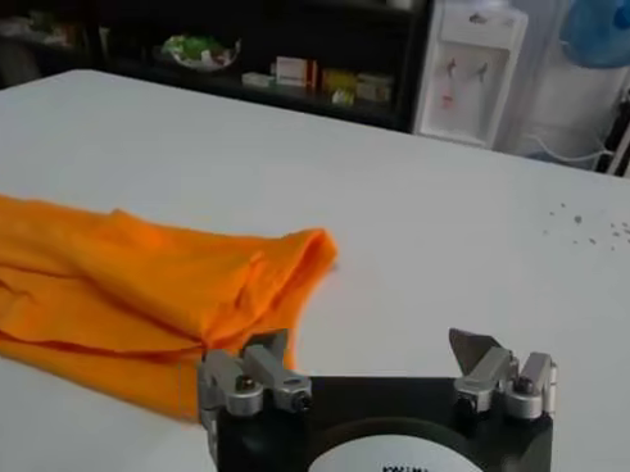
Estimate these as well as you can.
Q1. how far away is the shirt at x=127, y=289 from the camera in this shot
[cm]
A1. 33.1 cm.

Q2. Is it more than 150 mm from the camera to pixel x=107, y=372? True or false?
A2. True.

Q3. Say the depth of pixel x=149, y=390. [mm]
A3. 278 mm.

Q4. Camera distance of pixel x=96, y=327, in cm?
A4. 31.9 cm.

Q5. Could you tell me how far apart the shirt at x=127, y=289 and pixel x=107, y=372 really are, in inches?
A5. 2.6 in.

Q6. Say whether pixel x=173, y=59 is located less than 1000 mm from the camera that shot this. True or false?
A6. False.

